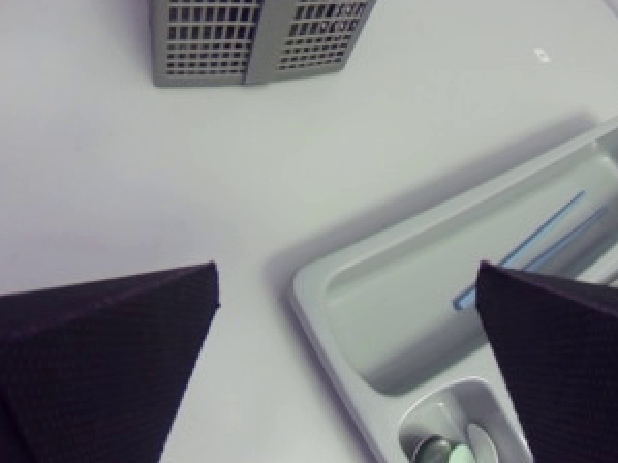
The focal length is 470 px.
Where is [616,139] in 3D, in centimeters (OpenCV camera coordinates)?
(27.6, -7.4, 35.2)

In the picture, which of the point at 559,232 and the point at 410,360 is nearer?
the point at 410,360

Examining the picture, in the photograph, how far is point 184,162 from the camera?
0.284 metres

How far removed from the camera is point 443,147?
0.340 meters

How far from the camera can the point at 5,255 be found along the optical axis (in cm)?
23.2

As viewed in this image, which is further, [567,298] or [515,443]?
[515,443]

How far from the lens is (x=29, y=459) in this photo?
4.5cm

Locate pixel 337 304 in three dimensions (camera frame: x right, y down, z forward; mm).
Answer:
(16, 43, 270)

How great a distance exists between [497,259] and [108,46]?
0.317m

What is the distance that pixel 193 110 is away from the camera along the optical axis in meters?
0.299

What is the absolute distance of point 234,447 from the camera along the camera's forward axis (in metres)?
0.228

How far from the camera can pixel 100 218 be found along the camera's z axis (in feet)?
0.843

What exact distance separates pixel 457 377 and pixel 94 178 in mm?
235

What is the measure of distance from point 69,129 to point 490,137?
316 mm

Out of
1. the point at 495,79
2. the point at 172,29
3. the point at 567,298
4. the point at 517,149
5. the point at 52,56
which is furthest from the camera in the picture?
the point at 495,79

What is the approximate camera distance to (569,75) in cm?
42.7

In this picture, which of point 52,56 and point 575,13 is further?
point 575,13

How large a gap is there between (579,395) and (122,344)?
7.2cm

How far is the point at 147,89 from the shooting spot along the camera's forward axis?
0.974 ft

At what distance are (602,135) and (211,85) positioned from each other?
0.992ft

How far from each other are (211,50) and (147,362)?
0.240m

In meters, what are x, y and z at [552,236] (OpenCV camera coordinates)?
(0.187, 0.009, 0.331)

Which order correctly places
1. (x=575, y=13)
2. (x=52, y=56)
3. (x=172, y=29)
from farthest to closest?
1. (x=575, y=13)
2. (x=52, y=56)
3. (x=172, y=29)
